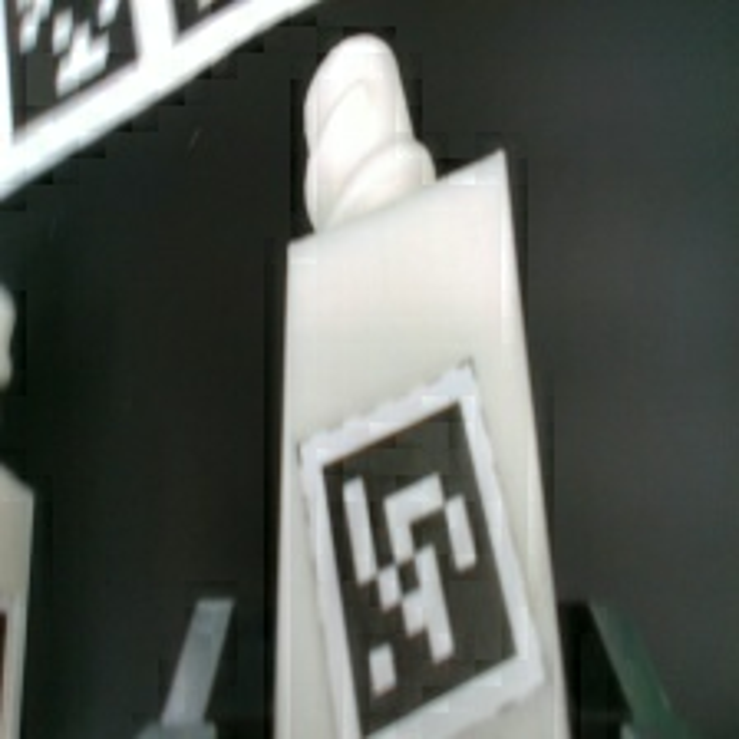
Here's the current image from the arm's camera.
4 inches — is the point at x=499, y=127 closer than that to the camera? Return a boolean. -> false
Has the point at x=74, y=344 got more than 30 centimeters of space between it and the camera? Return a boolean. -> false
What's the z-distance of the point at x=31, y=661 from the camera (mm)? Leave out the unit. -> 152
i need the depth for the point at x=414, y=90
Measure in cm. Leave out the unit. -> 18.9
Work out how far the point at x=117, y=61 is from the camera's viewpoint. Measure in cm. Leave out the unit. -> 19.9
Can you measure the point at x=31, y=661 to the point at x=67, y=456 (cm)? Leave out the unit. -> 3.5
